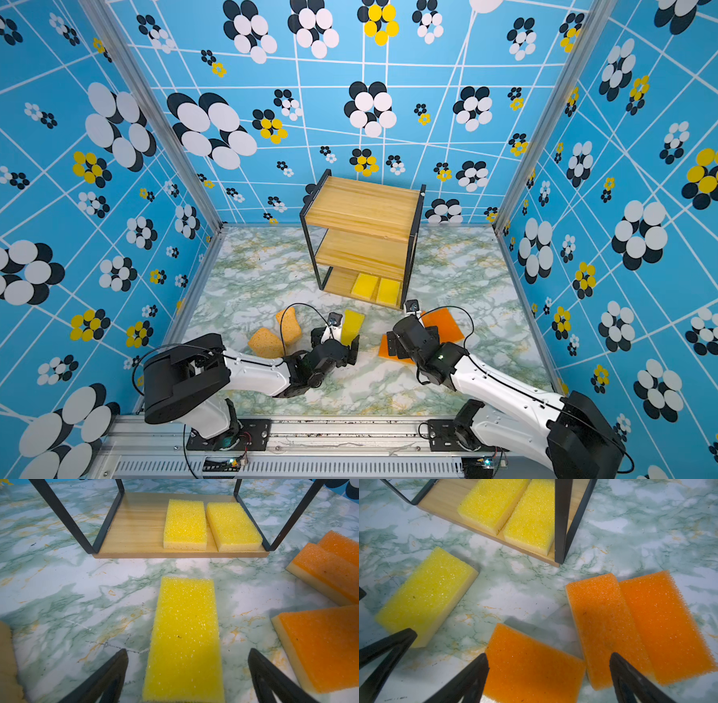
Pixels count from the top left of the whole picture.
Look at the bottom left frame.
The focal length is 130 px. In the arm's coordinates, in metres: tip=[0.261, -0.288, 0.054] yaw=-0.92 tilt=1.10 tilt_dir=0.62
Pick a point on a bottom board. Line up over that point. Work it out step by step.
Bottom board: pixel (136, 527)
Going straight down, the gripper lands at: (184, 660)
Offset right in the picture ≈ -0.090 m
Offset up in the picture ≈ 0.200 m
Picture right, in the arm's axes = (cos(yaw), sin(yaw)) = (cos(-0.92), sin(-0.92)) = (0.606, -0.796)
Picture up, in the arm's axes = (-sin(yaw), cos(yaw)) = (0.796, 0.606)
Move = offset right × picture right + offset up × picture up = -0.090 × (0.606, -0.796) + 0.200 × (0.796, 0.606) = (0.105, 0.193) m
New position = tip + move = (0.261, -0.288) + (0.105, 0.193) = (0.366, -0.095) m
Distance to move = √(0.105² + 0.193²) = 0.220 m
Lined up already (within 0.02 m)? 0.220 ≥ 0.02, so no
